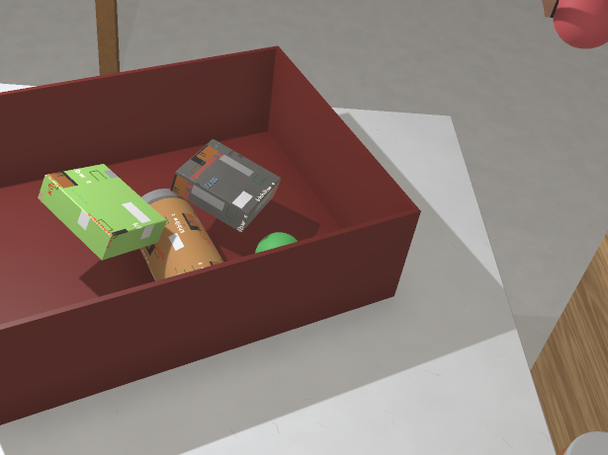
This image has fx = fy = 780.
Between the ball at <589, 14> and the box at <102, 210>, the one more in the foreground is the ball.
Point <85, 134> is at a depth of 33.5 in.
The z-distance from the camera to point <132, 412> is 26.3 in.
